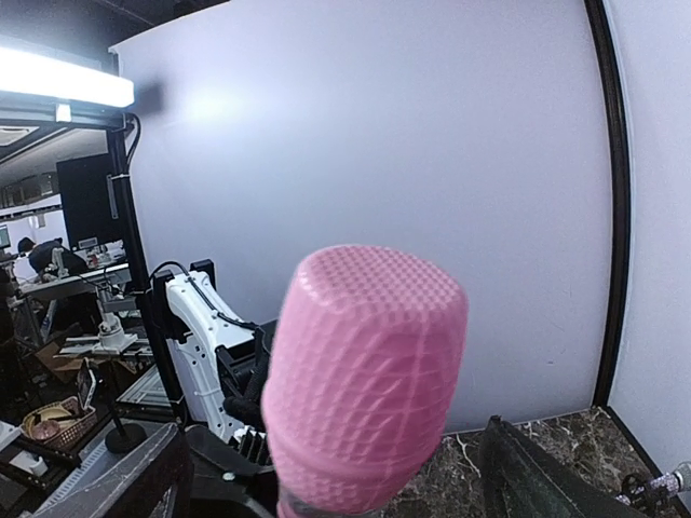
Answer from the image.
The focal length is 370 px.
Check whether the pink microphone sits less than 3 centimeters away from the jaw tips.
A) Yes
B) No
Answer: B
